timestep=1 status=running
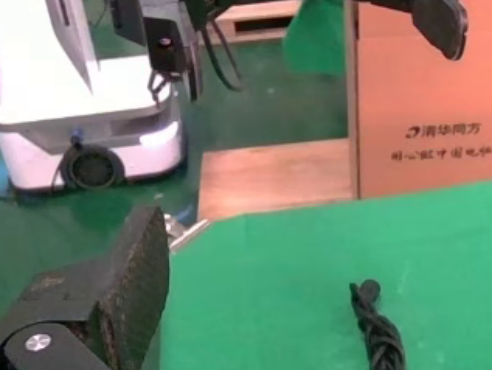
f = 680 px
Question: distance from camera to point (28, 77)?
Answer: Approximately 2.3 meters.

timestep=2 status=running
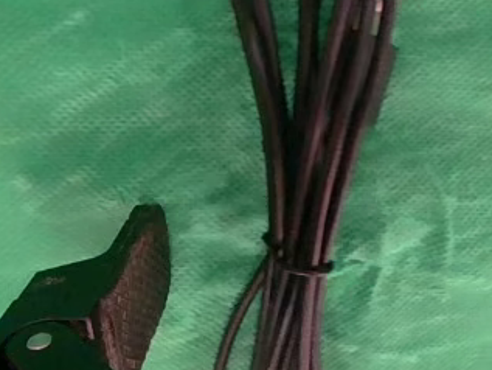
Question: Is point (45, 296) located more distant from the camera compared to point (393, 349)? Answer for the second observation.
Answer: No.

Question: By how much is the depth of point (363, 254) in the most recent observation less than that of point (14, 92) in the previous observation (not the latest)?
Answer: 2.2 meters.

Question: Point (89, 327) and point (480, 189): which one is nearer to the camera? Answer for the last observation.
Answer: Point (89, 327).

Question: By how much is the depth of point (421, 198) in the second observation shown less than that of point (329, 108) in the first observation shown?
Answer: 2.6 meters.

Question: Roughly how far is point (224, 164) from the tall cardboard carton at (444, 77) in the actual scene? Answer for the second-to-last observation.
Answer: Approximately 1.0 meters.

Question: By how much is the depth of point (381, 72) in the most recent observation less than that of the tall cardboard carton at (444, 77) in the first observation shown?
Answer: 1.4 meters.

